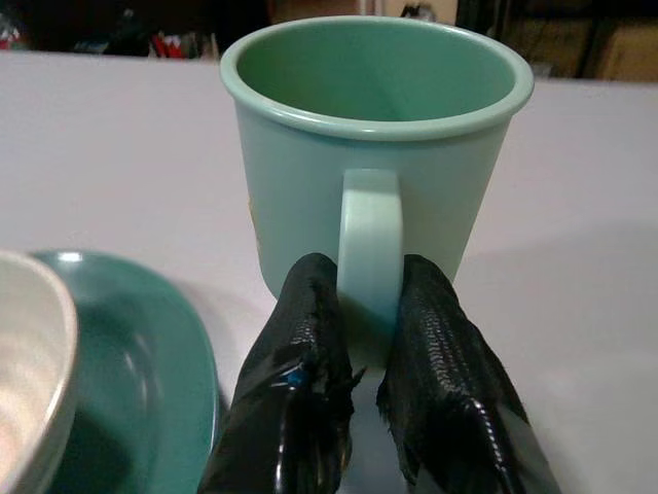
Of point (112, 342) and point (540, 420), the shallower in depth is point (540, 420).
The image puts point (378, 68) at a depth of 152 millimeters.
The range offset of point (268, 37) beyond point (422, 278) is 51 millimeters.
The real-world distance between point (422, 278) and point (223, 346) is approximately 130 millimeters.
